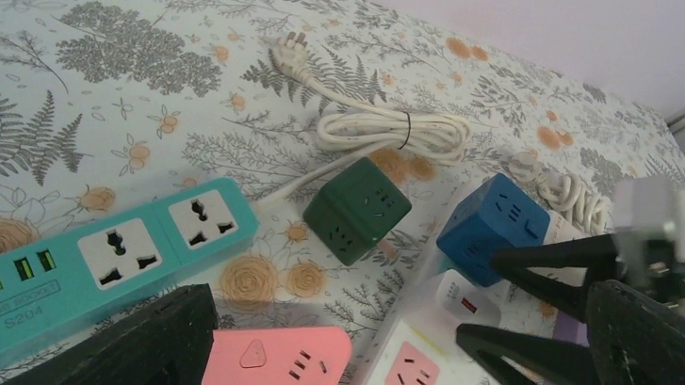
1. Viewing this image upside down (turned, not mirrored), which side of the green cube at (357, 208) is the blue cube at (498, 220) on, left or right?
Left
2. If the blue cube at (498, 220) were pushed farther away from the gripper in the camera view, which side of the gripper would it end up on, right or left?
Right
